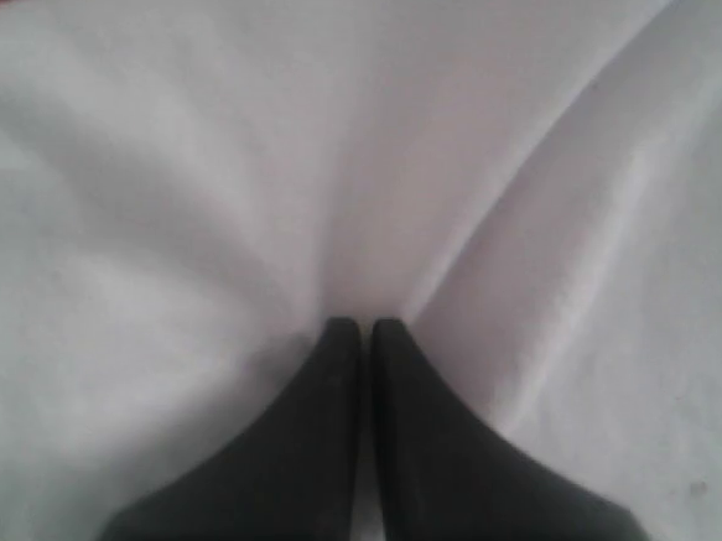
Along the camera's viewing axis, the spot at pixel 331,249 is 131 millimetres out.
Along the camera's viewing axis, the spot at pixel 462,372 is 141 millimetres out.
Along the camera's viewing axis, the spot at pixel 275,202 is 127 millimetres out.
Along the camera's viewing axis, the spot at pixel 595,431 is 154 millimetres out.
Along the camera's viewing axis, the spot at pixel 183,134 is 119 millimetres out.
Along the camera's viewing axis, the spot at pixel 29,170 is 113 millimetres out.
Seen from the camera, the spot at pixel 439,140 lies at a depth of 135 millimetres.
